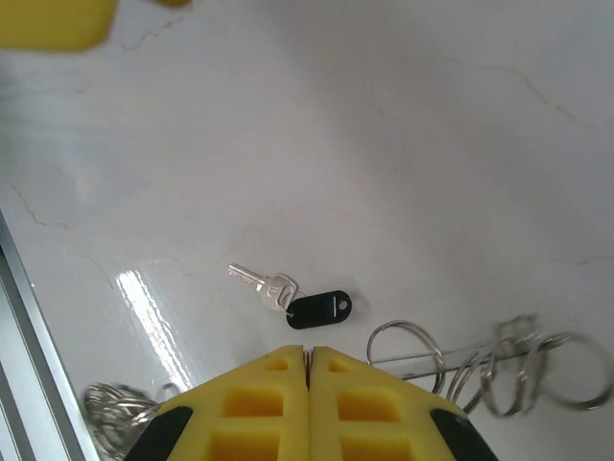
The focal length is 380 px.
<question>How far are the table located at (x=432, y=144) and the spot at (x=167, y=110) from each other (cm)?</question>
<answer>21.5 cm.</answer>
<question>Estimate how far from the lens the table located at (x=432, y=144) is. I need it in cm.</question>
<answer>28.9 cm.</answer>
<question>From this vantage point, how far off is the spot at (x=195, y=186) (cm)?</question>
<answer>29.2 cm.</answer>
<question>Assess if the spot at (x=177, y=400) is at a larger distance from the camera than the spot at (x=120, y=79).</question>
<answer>Nope.</answer>
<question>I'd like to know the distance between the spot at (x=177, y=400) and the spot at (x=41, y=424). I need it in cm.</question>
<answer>26.6 cm.</answer>
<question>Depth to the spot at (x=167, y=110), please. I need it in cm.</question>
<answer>31.0 cm.</answer>
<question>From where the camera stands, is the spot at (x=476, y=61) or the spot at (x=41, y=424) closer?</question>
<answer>The spot at (x=41, y=424).</answer>
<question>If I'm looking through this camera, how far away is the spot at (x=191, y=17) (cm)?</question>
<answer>33.3 cm.</answer>
